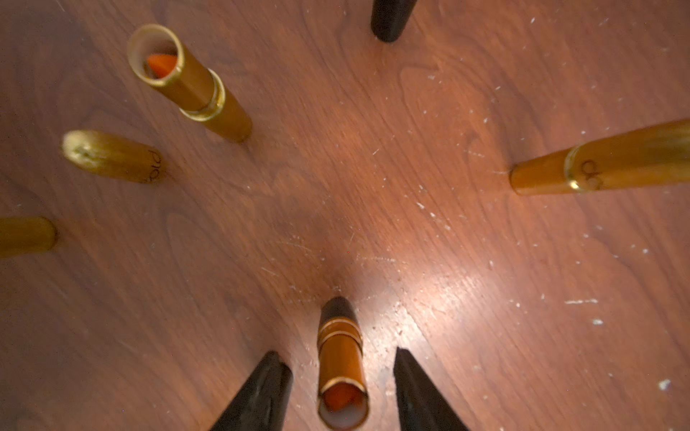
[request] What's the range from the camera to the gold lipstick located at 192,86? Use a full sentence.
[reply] Relative to the camera, the gold lipstick located at 192,86 sits at a depth of 3 in.
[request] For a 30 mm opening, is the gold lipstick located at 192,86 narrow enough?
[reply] yep
